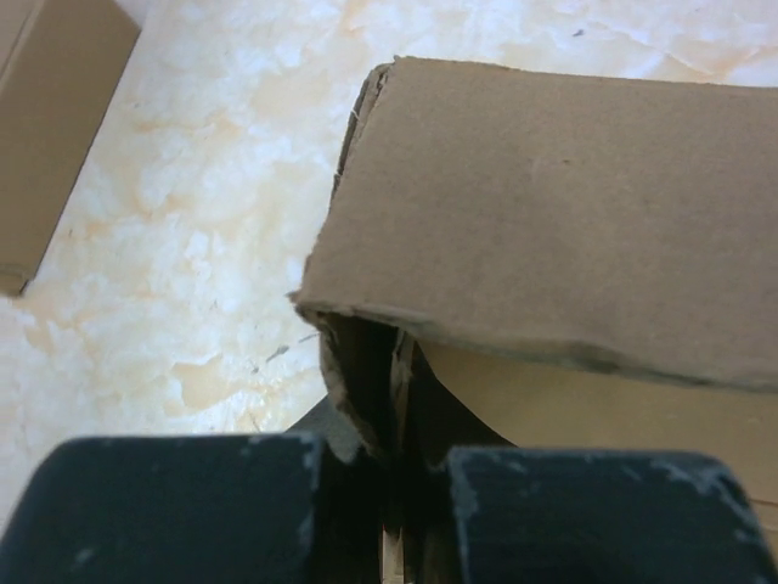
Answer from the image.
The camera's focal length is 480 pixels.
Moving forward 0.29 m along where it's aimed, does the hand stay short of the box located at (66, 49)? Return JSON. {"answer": false}
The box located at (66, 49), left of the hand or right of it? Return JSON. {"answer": "left"}
